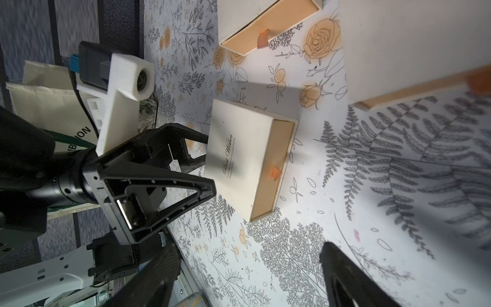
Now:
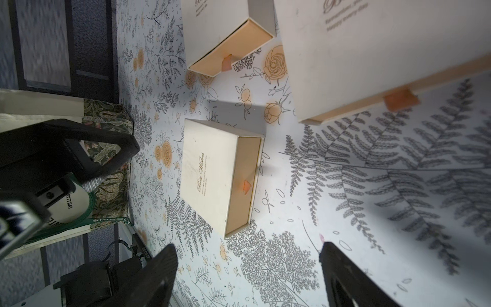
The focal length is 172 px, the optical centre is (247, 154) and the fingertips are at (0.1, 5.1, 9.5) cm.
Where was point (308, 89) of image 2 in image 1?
[368, 66]
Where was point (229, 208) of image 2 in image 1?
[256, 193]
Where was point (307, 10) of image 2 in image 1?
out of view
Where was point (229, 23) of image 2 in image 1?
out of view
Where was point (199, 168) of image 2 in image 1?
[226, 151]
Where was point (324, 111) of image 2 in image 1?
[381, 94]
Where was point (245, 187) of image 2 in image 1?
[274, 173]
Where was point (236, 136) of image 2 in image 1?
[271, 119]
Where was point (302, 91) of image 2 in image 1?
[357, 67]
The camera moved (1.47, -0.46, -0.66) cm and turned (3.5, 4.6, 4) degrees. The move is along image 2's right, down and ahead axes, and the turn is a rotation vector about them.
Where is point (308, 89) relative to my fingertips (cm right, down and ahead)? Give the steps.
In image 1: (368, 66)
Lens distortion: small
With the camera's turn undone = (368, 66) rotated by (-3.5, -4.6, -4) degrees = (340, 76)
Parallax in x = 340 − 308 = 32 px
Pixels from centre = 340 − 247 = 93 px
Depth = (focal length × move right − pixels from centre × move ahead) / parallax = (172 × 1.47 − 93 × (-0.66)) / 32 = (252.84 − (-61.38)) / 32 = 314.22 / 32 = 9.8 cm
Right of the camera ≈ 3.5 cm
Down from the camera ≈ -3.5 cm
Offset = (right, down, depth) − fingertips = (3.5, -3.5, 9.8) − (0.1, 5.1, 9.5) = (3.4, -8.6, 0.3) cm
Would closing now pinch that exact spot? no
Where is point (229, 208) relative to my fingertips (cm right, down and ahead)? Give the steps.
In image 1: (256, 193)
Lens distortion: small
With the camera's turn undone = (256, 193) rotated by (-3.5, -4.6, -4) degrees = (245, 204)
Parallax in x = 245 − 229 = 16 px
Pixels from centre = 245 − 247 = -2 px
Depth = (focal length × move right − pixels from centre × move ahead) / parallax = (172 × 1.47 − (-2) × (-0.66)) / 16 = (252.84 − 1.32) / 16 = 251.52 / 16 = 15.7 cm
Right of the camera ≈ -1.7 cm
Down from the camera ≈ 4.6 cm
Offset = (right, down, depth) − fingertips = (-1.7, 4.6, 15.7) − (0.1, 5.1, 9.5) = (-1.8, -0.5, 6.2) cm
Would closing now pinch that exact spot? no
